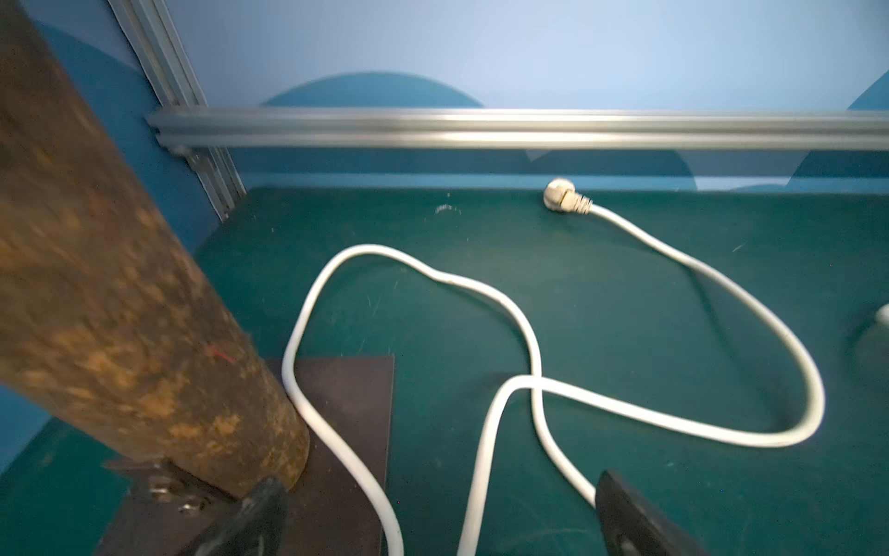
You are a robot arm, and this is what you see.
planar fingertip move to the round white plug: right 0.129 m, then up 0.031 m
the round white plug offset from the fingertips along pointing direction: 0.283 m
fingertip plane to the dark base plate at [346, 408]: 0.083 m
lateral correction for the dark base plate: left
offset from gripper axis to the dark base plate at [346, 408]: left 0.058 m, then down 0.057 m
